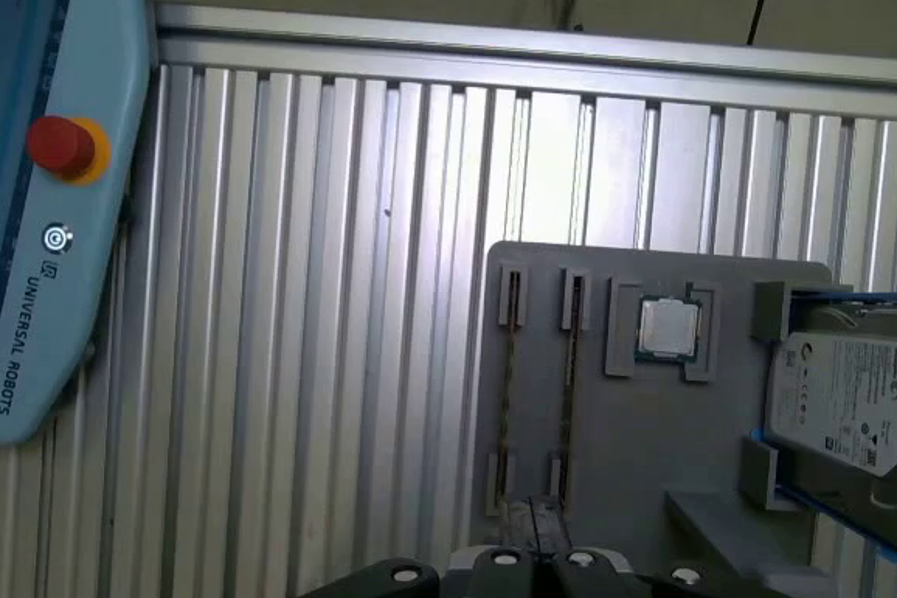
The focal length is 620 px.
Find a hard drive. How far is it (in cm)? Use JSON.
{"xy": [872, 387], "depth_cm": 26.7}
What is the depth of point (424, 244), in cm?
37.2
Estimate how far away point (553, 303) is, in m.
0.36
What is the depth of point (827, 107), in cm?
36.7
